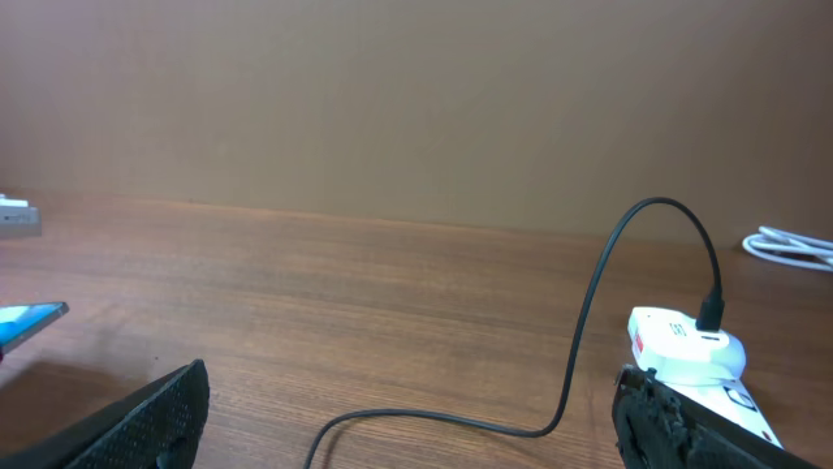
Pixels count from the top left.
Operator: If you nudge a selection box from the white adapter located at (x=695, y=357) to the phone located at (x=24, y=318) on this image using arrow keys, do you press left or right?
[A] left
[B] right
Robot: [A]
Operator: Suppose the phone located at (x=24, y=318) gets bumped leftward in the photo. Does that move it toward the centre?
[A] yes
[B] no
Robot: [B]
